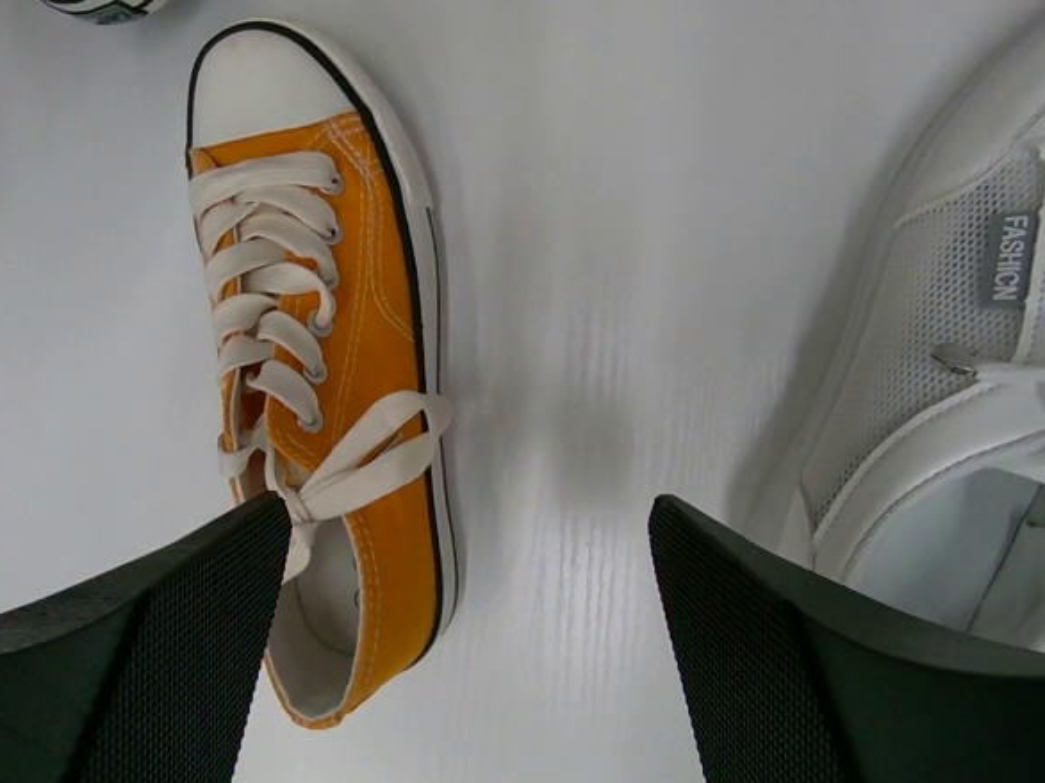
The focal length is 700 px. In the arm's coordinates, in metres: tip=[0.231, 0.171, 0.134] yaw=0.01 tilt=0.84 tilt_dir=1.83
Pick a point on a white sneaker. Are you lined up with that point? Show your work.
White sneaker: at (905, 489)
Spot straight below the gripper: (555, 454)
Gap right in the image ≈ 0.102 m
Gap up in the image ≈ 0.002 m
Image right, in the arm's axes = (cos(yaw), sin(yaw)) = (cos(0.01), sin(0.01)) = (1.000, 0.010)
Image up, in the arm's axes = (-sin(yaw), cos(yaw)) = (-0.010, 1.000)
Move = gap right * image right + gap up * image up = 0.102 * (1.000, 0.010) + 0.002 * (-0.010, 1.000) = (0.102, 0.003) m
Target = tip + move = (0.231, 0.171) + (0.102, 0.003) = (0.333, 0.174) m
Distance to move = sqrt(0.102^2 + 0.003^2) = 0.102 m
Lined up (within 0.02 m)? 0.102 >= 0.02, so no
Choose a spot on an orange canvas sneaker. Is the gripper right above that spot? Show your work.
Orange canvas sneaker: at (309, 195)
Spot straight below the gripper: (555, 454)
Gap right in the image ≈ -0.075 m
Gap up in the image ≈ 0.090 m
Image right, in the arm's axes = (cos(yaw), sin(yaw)) = (cos(0.01), sin(0.01)) = (1.000, 0.010)
Image up, in the arm's axes = (-sin(yaw), cos(yaw)) = (-0.010, 1.000)
Move = gap right * image right + gap up * image up = -0.075 * (1.000, 0.010) + 0.090 * (-0.010, 1.000) = (-0.076, 0.089) m
Target = tip + move = (0.231, 0.171) + (-0.076, 0.089) = (0.155, 0.260) m
Distance to move = sqrt((-0.076)^2 + 0.089^2) = 0.117 m
Lined up (within 0.02 m)? 0.117 >= 0.02, so no
